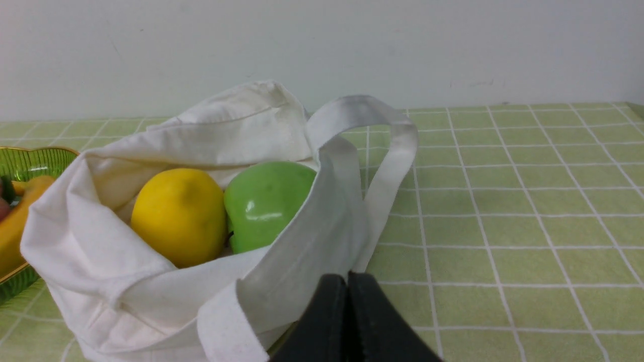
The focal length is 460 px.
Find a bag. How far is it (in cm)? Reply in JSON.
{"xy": [282, 272], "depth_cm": 25.8}
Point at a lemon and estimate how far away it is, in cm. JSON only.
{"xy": [179, 216], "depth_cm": 29.7}
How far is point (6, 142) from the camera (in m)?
0.576
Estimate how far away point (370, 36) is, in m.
0.540
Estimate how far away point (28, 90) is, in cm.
60.8
